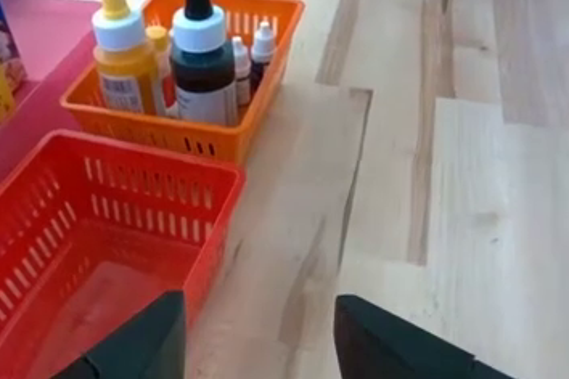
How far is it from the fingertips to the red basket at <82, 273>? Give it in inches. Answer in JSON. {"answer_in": 7.7}
